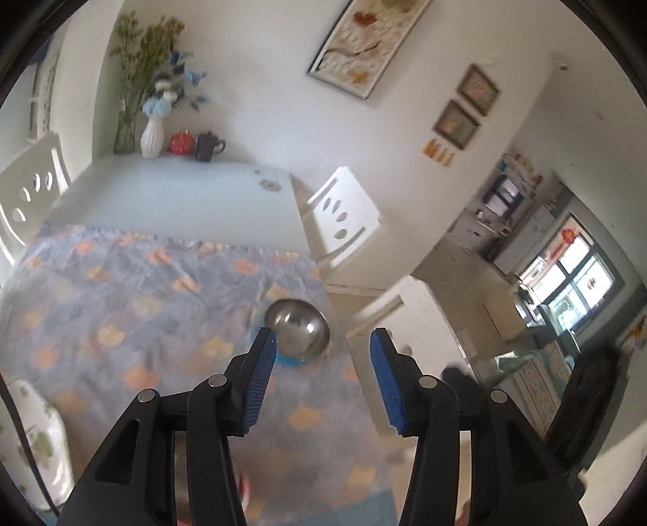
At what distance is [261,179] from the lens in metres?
0.856

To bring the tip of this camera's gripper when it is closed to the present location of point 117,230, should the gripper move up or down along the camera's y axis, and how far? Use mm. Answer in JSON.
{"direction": "up", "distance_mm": 126}

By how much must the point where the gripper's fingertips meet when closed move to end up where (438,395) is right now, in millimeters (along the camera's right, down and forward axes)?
(41, 8, -60)

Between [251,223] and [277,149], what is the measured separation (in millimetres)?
436

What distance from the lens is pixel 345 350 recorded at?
0.485m

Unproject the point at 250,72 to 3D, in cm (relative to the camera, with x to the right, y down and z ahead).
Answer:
(-24.4, -69.0, 64.1)

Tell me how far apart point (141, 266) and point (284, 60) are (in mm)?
800

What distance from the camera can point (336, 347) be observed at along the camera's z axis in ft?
1.579

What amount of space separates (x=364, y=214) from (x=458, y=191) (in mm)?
957

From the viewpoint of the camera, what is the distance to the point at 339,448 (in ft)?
1.089

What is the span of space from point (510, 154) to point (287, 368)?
4.027 meters

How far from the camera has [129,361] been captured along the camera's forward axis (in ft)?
0.922

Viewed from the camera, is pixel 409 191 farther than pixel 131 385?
Yes

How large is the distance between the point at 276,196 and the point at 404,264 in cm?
113.2

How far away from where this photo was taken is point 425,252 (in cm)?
161.0

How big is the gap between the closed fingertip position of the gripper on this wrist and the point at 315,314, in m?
0.314

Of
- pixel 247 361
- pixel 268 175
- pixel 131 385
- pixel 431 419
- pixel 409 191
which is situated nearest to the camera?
pixel 431 419

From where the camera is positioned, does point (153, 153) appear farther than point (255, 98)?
No

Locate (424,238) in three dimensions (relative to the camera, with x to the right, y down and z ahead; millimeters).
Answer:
(671, -203, 1508)

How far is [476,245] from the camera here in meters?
3.878

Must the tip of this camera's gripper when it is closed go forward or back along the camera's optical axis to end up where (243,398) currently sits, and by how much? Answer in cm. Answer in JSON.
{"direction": "back", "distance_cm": 6.1}

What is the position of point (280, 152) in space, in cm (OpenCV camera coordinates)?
(-16.4, -47.7, 92.0)

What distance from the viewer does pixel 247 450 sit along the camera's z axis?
0.919 ft

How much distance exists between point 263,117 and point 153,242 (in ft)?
2.064

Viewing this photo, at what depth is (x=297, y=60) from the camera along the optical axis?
646mm

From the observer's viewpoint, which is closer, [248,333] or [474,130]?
[248,333]

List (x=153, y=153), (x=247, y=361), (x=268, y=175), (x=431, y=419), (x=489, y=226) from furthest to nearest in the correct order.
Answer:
(x=489, y=226) → (x=268, y=175) → (x=153, y=153) → (x=247, y=361) → (x=431, y=419)
